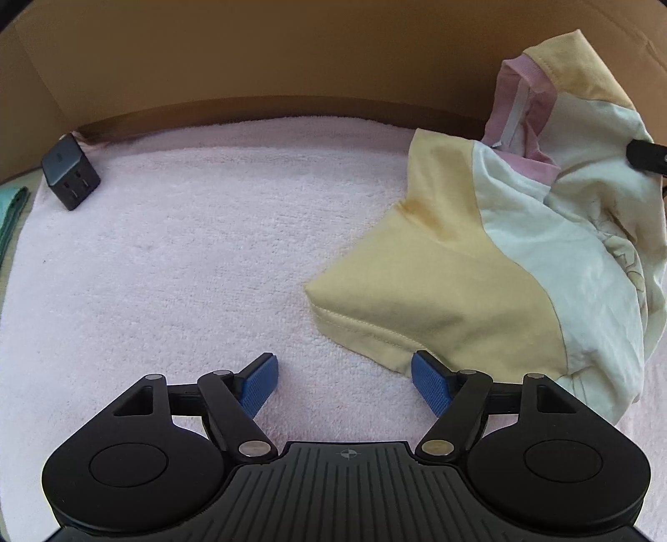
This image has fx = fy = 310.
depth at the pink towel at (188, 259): 17.5 cm
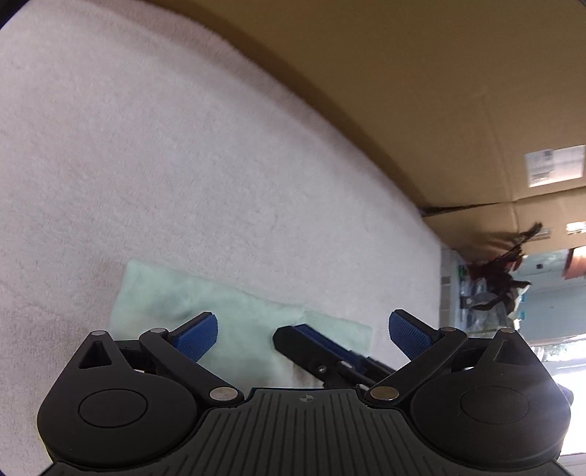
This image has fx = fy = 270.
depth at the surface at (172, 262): 16.4 cm
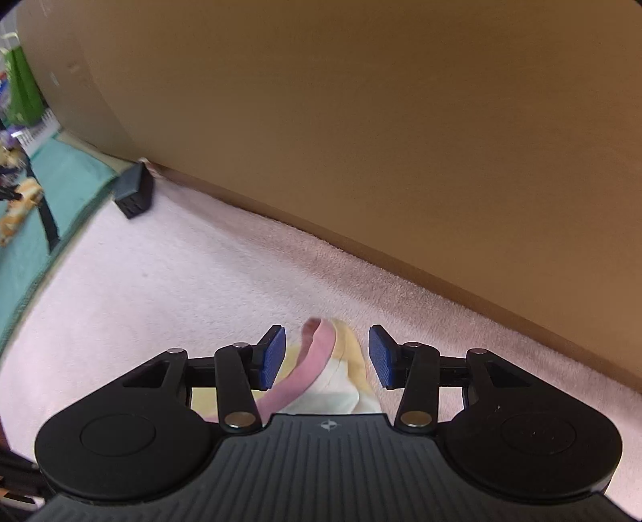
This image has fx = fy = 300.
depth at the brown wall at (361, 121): 14.1 cm
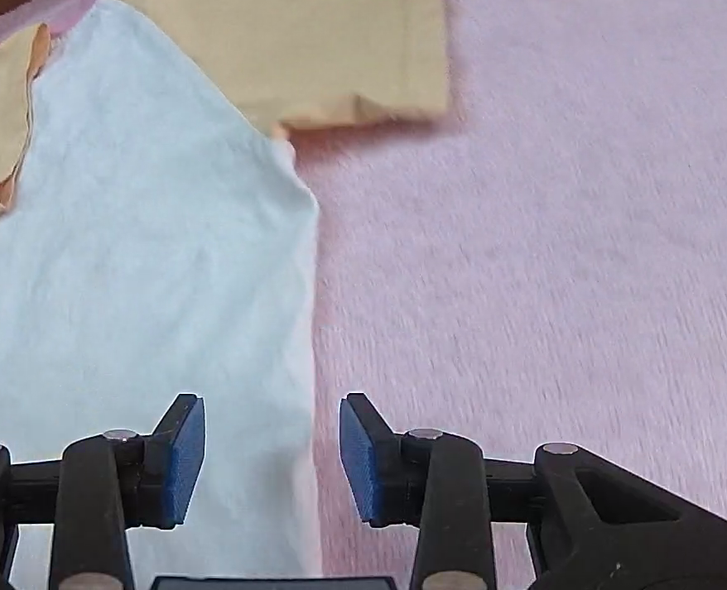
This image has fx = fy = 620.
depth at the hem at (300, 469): 17.9 cm
